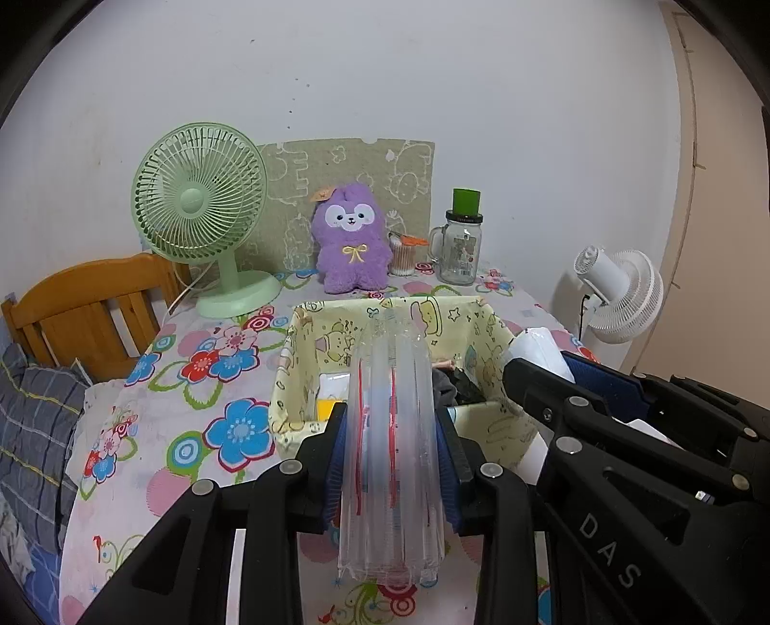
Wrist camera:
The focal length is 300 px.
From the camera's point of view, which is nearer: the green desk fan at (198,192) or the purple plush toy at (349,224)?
The green desk fan

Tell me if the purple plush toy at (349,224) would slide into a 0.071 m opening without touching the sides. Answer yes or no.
No

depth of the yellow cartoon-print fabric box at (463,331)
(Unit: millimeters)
318 mm

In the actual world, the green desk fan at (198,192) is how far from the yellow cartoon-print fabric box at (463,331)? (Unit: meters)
0.38 m

